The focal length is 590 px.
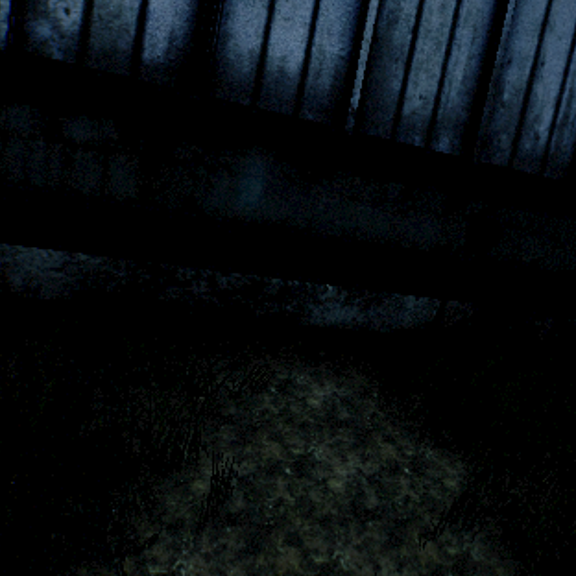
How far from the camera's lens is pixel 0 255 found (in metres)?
5.62

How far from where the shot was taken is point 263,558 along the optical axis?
3.98 meters

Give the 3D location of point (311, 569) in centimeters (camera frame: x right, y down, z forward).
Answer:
(19, 180, 395)

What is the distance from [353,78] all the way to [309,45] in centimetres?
51

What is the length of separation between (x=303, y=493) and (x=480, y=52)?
15.1 feet

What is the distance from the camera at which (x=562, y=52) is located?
19.6ft

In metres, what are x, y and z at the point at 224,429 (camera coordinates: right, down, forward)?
(-0.45, 1.11, 5.00)

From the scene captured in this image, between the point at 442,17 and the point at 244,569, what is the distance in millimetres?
5147

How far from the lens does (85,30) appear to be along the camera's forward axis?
5.26 m

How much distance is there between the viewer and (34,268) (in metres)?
5.71

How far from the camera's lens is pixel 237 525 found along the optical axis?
418 cm

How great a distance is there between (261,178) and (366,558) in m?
3.54

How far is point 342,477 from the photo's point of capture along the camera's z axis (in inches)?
186

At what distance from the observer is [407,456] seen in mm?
5056

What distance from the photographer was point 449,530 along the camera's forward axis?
4.40 m

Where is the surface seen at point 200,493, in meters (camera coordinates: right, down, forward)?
(-0.54, 1.41, 4.37)
